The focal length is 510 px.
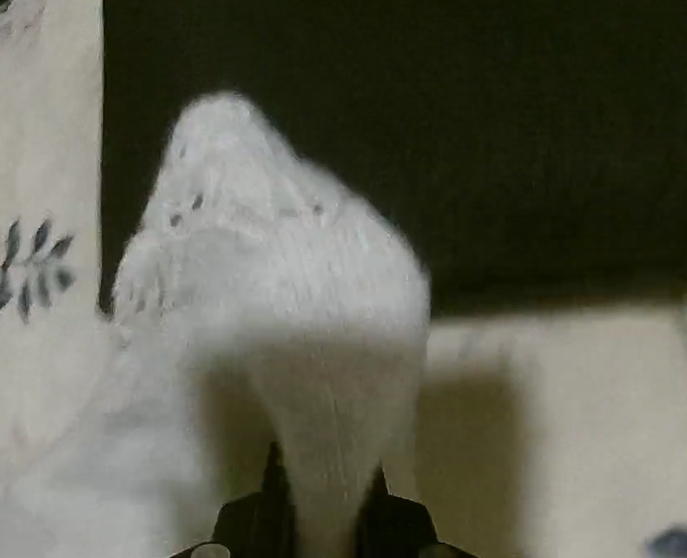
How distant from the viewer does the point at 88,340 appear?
7.23 inches

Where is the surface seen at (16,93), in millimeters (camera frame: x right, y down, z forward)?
(-209, -126, 263)

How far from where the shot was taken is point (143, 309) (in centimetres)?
14.0

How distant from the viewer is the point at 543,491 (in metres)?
0.104

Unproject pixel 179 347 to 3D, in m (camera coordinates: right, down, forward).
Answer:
(-0.043, 0.018, 0.128)

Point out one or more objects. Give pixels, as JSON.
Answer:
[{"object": "flat black cloth", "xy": [492, 39]}]

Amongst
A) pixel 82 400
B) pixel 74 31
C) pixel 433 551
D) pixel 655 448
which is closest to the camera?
pixel 433 551

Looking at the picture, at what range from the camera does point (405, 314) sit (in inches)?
4.23

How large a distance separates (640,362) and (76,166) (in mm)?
233

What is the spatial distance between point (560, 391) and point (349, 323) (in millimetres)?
52

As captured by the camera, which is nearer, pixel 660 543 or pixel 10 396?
pixel 660 543

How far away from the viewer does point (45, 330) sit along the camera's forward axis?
0.651 ft

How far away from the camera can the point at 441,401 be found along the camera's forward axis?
0.120 metres

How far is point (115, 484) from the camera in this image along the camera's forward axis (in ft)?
0.470

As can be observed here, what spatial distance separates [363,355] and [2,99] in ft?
1.049

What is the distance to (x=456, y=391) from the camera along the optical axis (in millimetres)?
119

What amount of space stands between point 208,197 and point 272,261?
30mm

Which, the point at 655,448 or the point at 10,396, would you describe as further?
the point at 10,396
